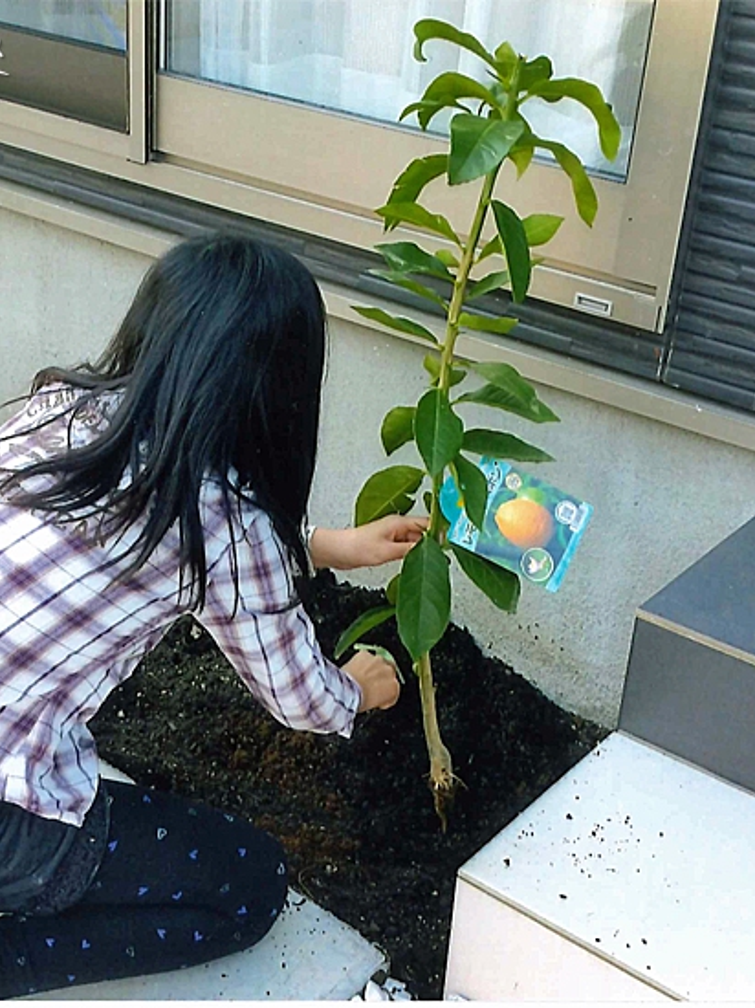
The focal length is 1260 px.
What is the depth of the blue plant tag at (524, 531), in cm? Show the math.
Opposite edges: (442, 483), (576, 551)
True size ≈ 19.3 cm
Apparent size = √((576 - 442)² + (551 - 483)²) = 150 px
Depth = focal length · true size / apparent size = 1260 · 19.3 / 150 = 162.1 cm
